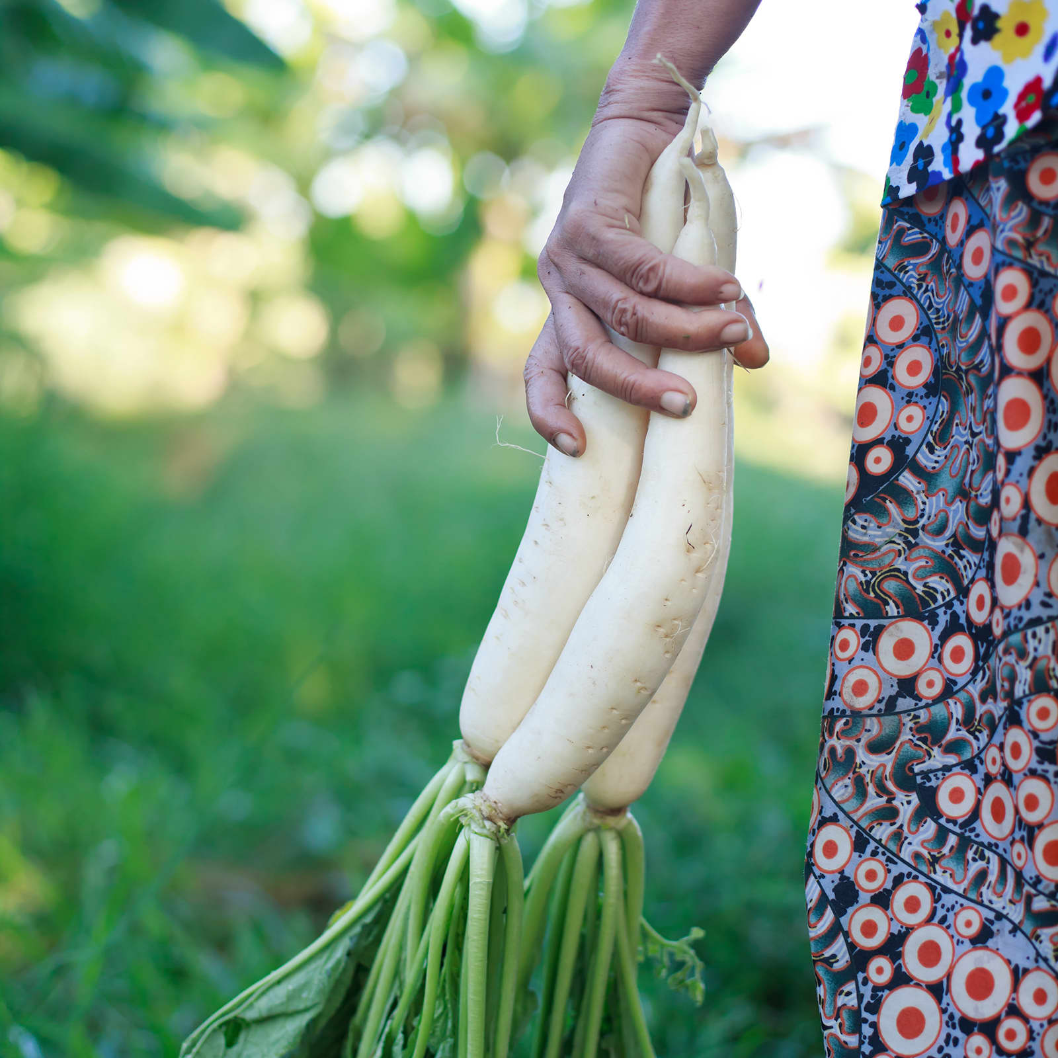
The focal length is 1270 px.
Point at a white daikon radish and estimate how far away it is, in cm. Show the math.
Location: (678, 680)
Edge pixels: (631, 802), (710, 130)
Size in the image = √((710 − 631)² + (802 − 130)²) = 677 px
Real size ≈ 29.0 cm
Distance from the camera = focal length × real size ÷ size in the image = 1270 × 29.0 ÷ 677 = 54.4 cm
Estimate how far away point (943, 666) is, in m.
0.455
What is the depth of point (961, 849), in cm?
44.2
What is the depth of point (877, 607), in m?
0.464
